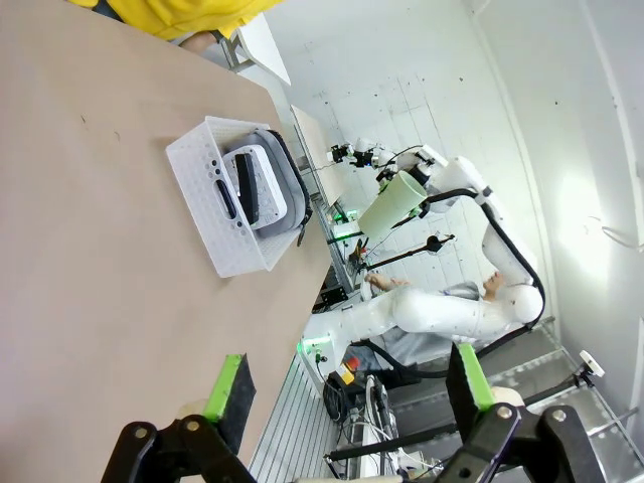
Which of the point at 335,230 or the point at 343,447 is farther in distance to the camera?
the point at 335,230

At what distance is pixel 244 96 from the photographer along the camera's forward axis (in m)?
0.827

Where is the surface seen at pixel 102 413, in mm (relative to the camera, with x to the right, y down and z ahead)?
(-173, 131, 230)

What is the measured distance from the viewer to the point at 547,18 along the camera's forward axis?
68.55 inches

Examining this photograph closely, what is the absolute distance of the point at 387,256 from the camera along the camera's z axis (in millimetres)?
3661

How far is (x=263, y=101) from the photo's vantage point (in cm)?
98.6

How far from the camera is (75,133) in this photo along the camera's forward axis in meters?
0.287

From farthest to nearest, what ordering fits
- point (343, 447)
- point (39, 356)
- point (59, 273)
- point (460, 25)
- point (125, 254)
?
point (460, 25) > point (343, 447) > point (125, 254) > point (59, 273) > point (39, 356)

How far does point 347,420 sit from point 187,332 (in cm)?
93.8

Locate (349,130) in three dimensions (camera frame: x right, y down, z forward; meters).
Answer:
(0.268, -1.146, 3.458)

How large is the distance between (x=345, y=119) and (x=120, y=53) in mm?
3245

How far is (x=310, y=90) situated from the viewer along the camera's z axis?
3393mm

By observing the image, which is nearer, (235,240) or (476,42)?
(235,240)

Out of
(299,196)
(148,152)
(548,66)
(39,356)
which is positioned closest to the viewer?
(39,356)

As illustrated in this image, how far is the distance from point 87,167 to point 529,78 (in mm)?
3131

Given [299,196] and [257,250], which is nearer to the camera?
[257,250]

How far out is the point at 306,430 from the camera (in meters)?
0.881

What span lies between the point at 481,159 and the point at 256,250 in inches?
133.11

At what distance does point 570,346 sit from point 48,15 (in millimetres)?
4713

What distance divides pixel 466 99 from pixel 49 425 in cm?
367.9

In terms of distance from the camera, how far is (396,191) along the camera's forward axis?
783 millimetres

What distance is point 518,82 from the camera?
262.4 cm

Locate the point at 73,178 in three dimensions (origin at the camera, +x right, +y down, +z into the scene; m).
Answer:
(-0.227, -0.062, 0.276)
